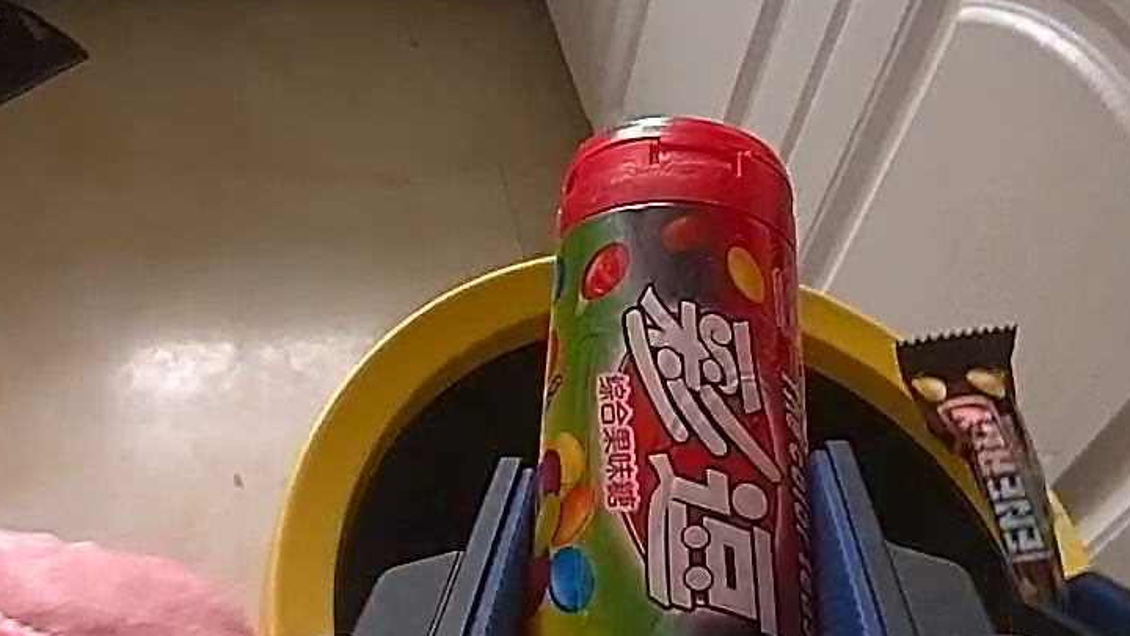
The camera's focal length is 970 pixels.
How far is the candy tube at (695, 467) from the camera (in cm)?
11.6
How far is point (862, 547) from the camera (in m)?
0.097
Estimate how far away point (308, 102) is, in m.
1.173
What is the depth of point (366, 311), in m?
0.979
